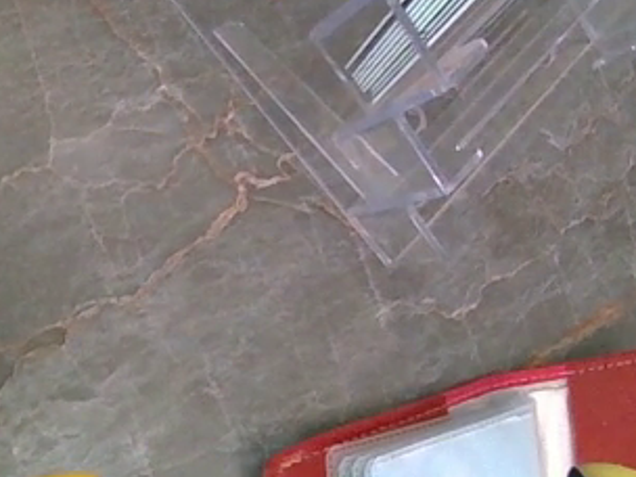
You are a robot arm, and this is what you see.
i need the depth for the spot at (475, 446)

224 mm

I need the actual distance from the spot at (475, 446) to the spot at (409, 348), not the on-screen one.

32 mm

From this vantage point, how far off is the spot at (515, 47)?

240 mm

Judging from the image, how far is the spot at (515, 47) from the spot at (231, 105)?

92 mm

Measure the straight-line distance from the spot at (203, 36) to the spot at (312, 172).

44 mm

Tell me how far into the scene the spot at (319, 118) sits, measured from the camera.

212 mm

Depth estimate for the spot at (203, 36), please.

196 mm

